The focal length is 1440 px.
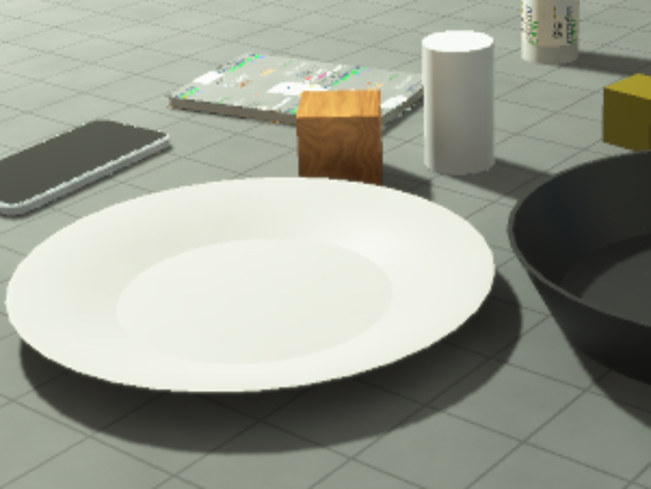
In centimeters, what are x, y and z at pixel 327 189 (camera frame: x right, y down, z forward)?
(0.1, -3.3, 87.7)

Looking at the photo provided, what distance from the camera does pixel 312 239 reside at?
845 millimetres

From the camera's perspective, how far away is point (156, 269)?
819mm

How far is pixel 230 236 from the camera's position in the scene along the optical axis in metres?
0.85

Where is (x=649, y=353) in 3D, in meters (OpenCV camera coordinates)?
(0.149, 0.050, 0.662)

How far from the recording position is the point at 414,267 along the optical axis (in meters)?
0.80

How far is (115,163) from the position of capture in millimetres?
964

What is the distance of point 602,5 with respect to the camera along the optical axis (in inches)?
50.92

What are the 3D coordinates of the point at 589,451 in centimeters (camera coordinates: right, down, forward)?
(11.6, 9.1, 63.8)

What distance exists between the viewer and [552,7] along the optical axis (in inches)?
44.11

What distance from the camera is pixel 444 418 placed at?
2.193 ft

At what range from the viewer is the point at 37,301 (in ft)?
2.50
